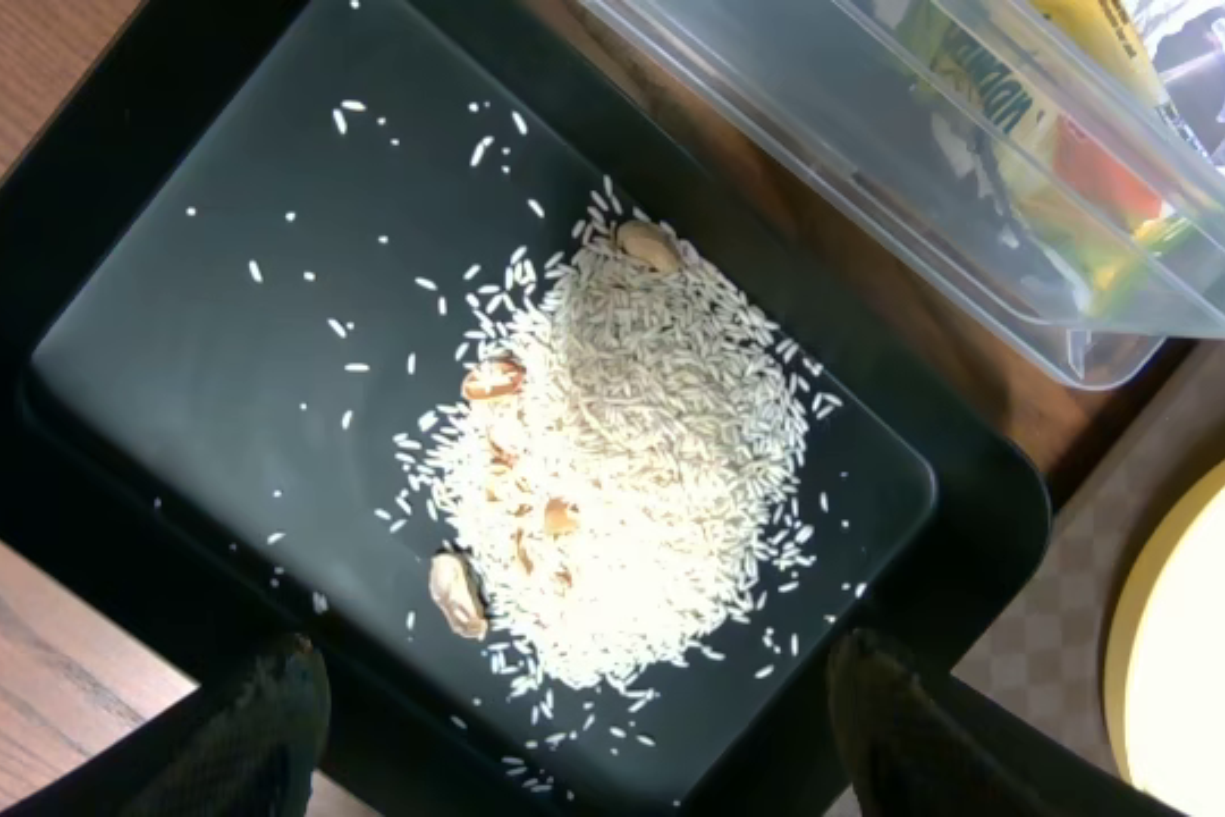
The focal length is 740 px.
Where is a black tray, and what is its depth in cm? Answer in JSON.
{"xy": [171, 361], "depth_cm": 22.0}
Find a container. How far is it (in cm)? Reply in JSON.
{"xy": [892, 128], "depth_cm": 20.6}
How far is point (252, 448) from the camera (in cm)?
22.4
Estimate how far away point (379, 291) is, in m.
0.221
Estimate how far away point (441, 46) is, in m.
0.215
